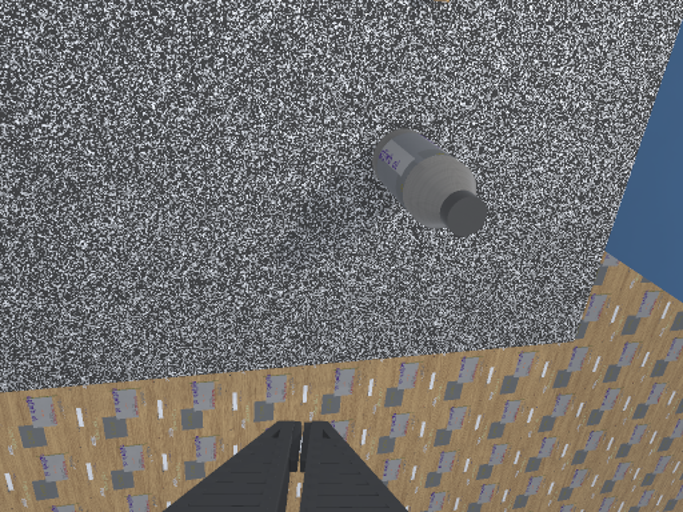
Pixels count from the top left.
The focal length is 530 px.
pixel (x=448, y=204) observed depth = 0.37 meters.
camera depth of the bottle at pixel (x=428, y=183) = 0.39 meters.
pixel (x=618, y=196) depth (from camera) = 0.57 meters.
